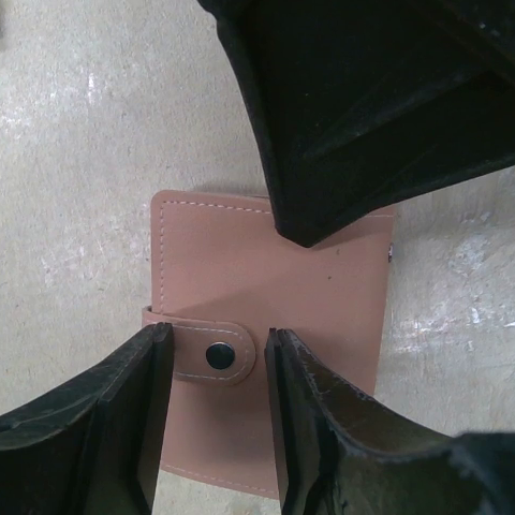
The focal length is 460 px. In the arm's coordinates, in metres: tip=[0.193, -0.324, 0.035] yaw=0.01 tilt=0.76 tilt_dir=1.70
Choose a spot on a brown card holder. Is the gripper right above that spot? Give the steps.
Brown card holder: pixel (241, 283)
Spot straight below the gripper: (221, 333)
Error right in the picture ≈ 0.006 m
Error up in the picture ≈ 0.017 m
Picture right, in the arm's axes = (cos(yaw), sin(yaw)) = (cos(0.01), sin(0.01)) = (1.000, 0.010)
Picture up, in the arm's axes = (-sin(yaw), cos(yaw)) = (-0.010, 1.000)
Move = error right × picture right + error up × picture up = 0.006 × (1.000, 0.010) + 0.017 × (-0.010, 1.000) = (0.006, 0.017) m
Goal = tip + move = (0.193, -0.324) + (0.006, 0.017) = (0.199, -0.307) m
Distance to move = √(0.006² + 0.017²) = 0.018 m
Lined up (within 0.02 m)? 0.018 < 0.02, so yes
